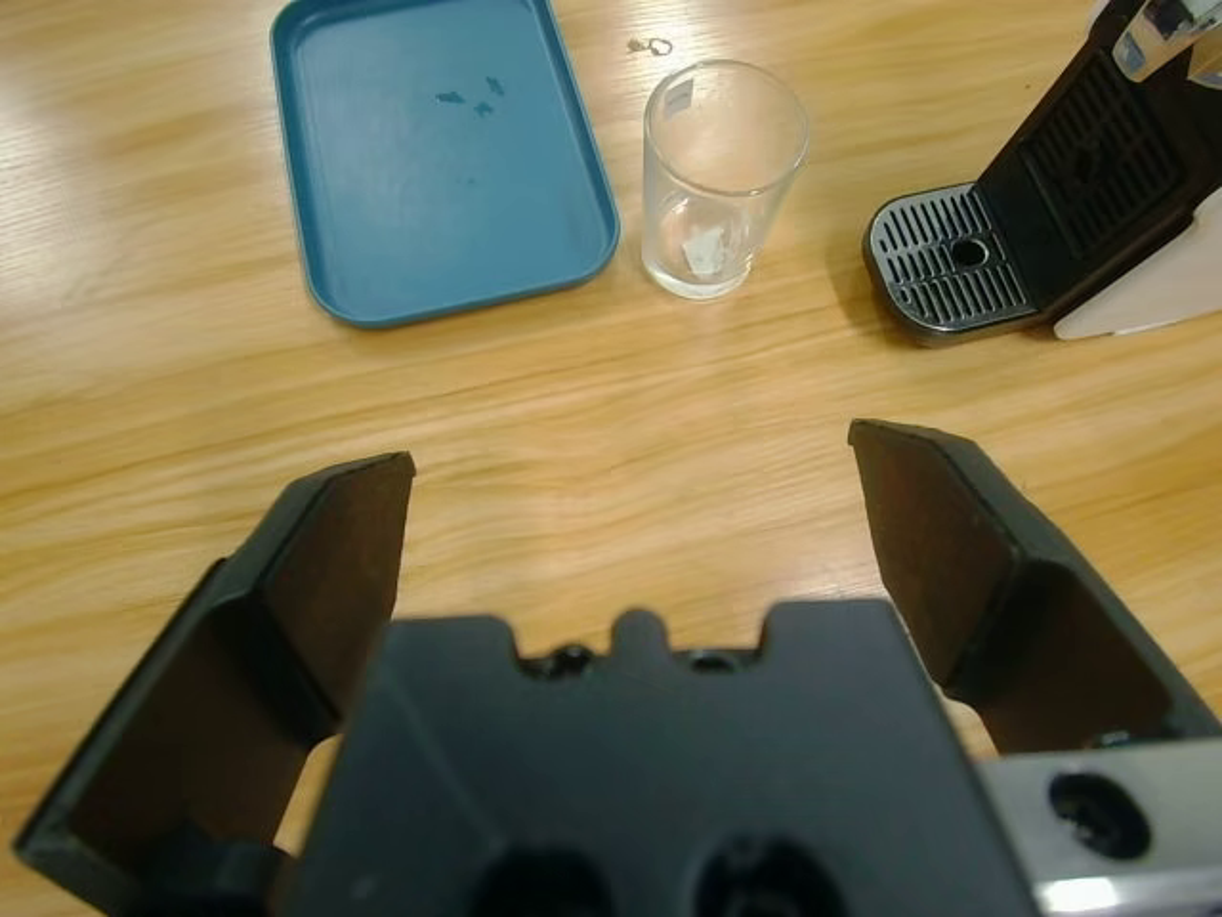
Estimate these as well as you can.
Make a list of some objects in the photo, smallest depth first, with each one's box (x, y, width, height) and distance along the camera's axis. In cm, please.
black coffee machine: [865, 0, 357, 344], 24.8 cm
clear glass cup: [642, 59, 168, 241], 27.7 cm
blue tray: [271, 0, 348, 327], 33.0 cm

